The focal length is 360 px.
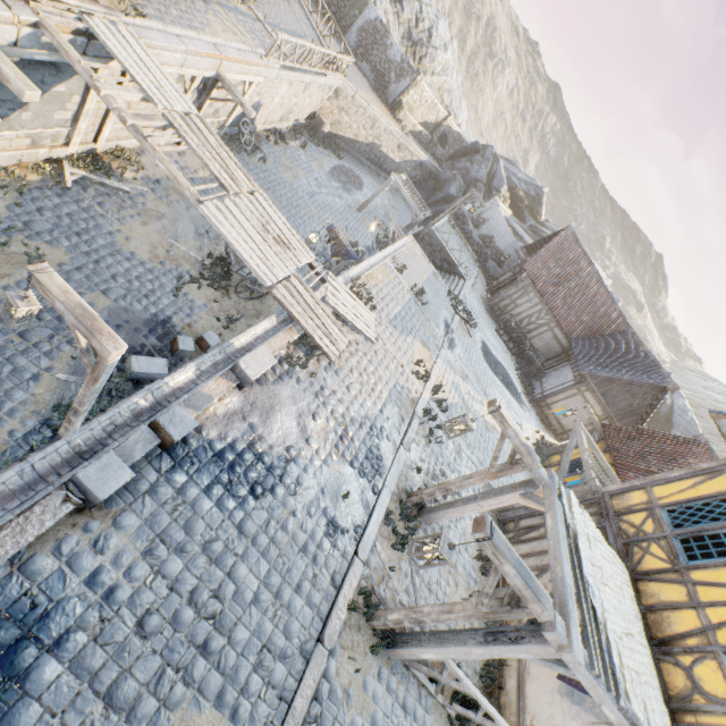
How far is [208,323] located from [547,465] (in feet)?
49.1

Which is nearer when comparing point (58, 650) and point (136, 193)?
point (58, 650)

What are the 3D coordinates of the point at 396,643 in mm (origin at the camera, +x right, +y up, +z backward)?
(543, -4553, -5887)

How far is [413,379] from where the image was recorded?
1109 cm

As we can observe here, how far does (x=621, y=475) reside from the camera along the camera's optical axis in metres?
12.9

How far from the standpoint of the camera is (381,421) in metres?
8.87

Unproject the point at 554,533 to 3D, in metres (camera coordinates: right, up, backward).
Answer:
(3.02, -2.70, -5.73)

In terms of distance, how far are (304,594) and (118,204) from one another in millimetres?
10848

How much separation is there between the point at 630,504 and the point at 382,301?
862cm

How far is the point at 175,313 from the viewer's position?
32.2ft

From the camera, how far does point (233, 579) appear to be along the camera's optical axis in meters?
4.77

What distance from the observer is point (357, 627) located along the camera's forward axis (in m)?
5.81

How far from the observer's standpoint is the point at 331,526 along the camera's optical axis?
20.8 feet

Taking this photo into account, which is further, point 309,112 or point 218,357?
point 309,112

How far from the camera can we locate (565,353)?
22.7 meters

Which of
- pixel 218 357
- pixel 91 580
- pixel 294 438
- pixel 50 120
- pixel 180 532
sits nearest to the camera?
pixel 91 580

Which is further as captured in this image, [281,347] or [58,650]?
[281,347]

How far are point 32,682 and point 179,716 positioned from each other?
1.46 meters

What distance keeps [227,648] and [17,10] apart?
34.4ft

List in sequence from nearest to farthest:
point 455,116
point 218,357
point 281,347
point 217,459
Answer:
point 217,459
point 218,357
point 281,347
point 455,116

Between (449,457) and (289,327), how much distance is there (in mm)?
6120

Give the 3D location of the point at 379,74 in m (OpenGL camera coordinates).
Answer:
(1.27, 22.23, -27.95)

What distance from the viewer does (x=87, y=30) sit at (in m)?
7.25
